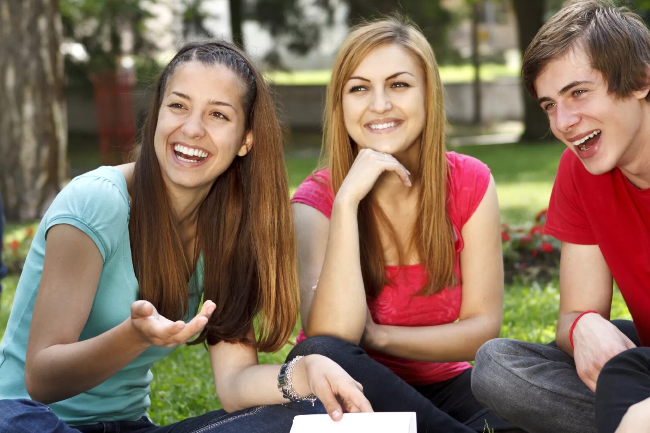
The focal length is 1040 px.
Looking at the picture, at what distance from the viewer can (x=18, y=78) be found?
10.8 metres

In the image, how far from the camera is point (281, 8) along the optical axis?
85.9 feet

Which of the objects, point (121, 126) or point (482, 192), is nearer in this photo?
point (482, 192)

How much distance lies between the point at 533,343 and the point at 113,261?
4.52ft

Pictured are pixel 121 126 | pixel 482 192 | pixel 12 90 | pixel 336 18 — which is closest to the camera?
pixel 482 192

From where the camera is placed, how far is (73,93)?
82.8ft

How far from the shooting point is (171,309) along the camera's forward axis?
333cm

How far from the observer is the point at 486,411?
12.2 feet

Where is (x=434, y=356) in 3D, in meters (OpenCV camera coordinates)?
(0.39, 0.50, 3.68)

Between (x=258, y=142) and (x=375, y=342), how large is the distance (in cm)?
83

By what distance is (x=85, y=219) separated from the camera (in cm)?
307

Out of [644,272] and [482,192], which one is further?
[482,192]

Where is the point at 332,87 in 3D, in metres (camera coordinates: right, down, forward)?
(0.03, -0.49, 3.93)

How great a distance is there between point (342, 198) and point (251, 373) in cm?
72

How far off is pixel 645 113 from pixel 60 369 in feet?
6.27

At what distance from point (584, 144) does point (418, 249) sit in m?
0.85

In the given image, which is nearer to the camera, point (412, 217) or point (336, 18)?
point (412, 217)

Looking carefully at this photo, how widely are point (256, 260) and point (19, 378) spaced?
83 cm

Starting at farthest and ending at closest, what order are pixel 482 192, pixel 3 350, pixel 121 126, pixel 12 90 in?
pixel 121 126 → pixel 12 90 → pixel 482 192 → pixel 3 350

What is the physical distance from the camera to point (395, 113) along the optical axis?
381 cm

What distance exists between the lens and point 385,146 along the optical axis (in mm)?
3803

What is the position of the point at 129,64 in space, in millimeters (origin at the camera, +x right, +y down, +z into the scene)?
(-4333, -3372, 22985)

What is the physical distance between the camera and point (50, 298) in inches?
118
